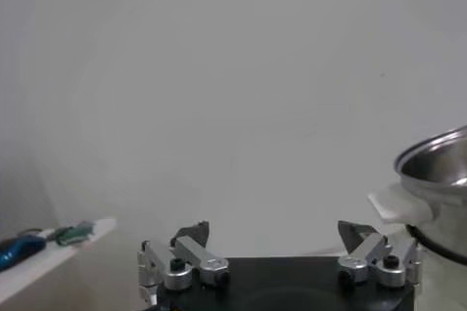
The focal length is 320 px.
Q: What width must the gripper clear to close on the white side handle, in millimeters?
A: 40 millimeters
